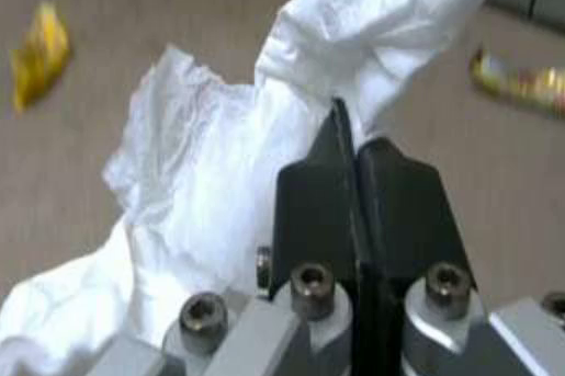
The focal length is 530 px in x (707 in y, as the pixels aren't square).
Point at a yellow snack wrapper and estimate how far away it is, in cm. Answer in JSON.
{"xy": [42, 57], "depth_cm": 81.3}
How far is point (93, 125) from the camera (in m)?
0.76
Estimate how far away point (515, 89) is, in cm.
88.3
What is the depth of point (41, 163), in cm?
69.9
